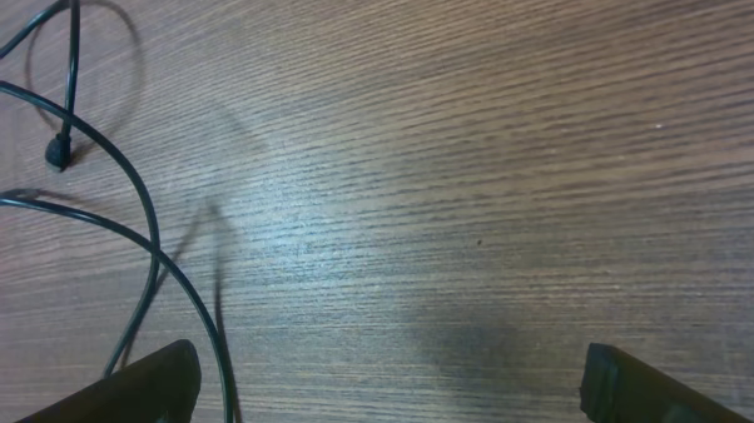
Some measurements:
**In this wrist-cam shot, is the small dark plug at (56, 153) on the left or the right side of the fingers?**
Left, as far as I can tell.

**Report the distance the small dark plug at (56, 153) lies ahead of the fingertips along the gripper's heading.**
Close to 0.134 m.

